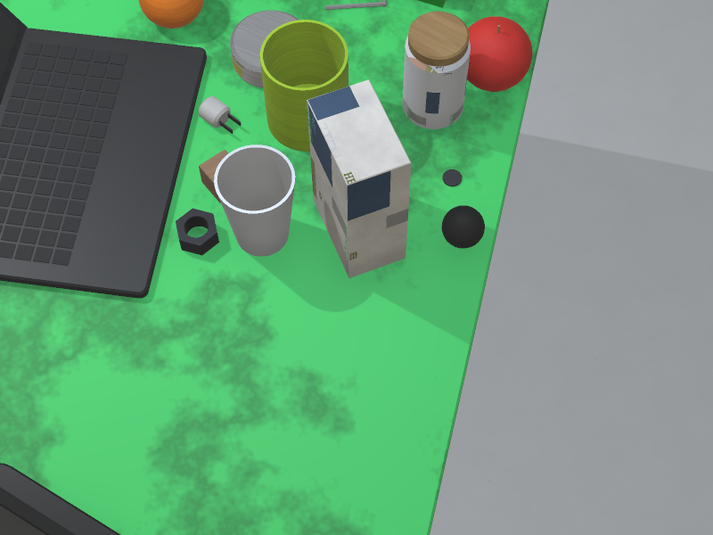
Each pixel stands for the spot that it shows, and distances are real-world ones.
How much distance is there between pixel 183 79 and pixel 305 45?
0.145m

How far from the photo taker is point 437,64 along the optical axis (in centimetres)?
124.4

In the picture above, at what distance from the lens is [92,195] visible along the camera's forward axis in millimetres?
1294

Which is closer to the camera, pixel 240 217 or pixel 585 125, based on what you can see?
pixel 240 217

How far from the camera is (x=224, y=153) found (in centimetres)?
129.2

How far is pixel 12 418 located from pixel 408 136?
1.615 ft

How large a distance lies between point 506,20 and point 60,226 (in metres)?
0.506

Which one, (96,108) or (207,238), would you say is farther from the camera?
(96,108)

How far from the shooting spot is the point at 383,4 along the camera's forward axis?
1.419m

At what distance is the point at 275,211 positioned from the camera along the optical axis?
118.7 centimetres

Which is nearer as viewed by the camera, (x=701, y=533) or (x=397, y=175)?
(x=397, y=175)

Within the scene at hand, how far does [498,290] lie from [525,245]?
9.1 centimetres

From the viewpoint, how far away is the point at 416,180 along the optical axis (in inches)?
51.75

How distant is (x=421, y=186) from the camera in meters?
1.311

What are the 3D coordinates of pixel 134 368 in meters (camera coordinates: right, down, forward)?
(-0.213, 0.097, 1.216)

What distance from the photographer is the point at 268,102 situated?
129.2 centimetres

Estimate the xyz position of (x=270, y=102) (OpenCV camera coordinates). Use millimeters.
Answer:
(-87, -167, 1285)
